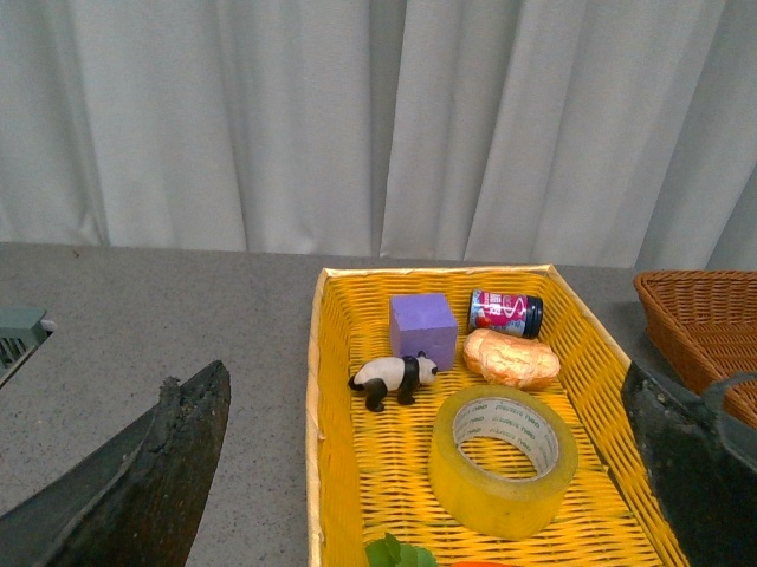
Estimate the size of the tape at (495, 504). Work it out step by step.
True span ≈ 12.1 cm
Opposite edges: (473, 530), (525, 393)
Apparent span = √((525 - 473)² + (530 - 393)²) = 147 px
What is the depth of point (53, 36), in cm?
56.6
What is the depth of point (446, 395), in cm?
47.6
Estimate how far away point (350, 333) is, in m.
0.55
